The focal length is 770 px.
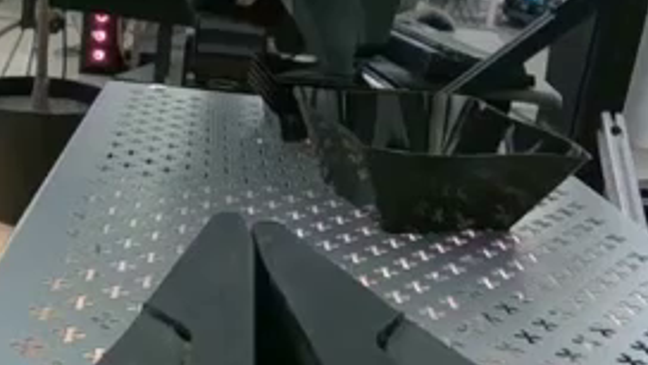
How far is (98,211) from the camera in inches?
9.60

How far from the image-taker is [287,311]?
0.081 m

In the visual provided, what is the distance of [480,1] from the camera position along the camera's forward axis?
3836 mm

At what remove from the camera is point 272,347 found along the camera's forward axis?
0.285 feet

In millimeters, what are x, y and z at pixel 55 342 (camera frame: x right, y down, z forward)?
(-63, 38, 176)

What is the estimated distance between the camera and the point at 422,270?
23.4 centimetres

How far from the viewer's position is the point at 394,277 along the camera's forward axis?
0.741 ft

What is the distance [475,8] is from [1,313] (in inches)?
151.14

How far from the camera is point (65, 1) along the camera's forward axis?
1143 mm

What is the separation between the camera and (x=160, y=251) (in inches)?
8.76

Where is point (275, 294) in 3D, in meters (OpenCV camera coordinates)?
(-0.006, 0.012, 0.085)

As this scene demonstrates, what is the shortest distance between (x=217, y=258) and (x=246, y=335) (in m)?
0.019

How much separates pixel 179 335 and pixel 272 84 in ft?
1.017

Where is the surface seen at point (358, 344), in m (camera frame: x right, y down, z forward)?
(0.003, 0.014, 0.072)

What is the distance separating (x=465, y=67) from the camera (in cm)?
89.4
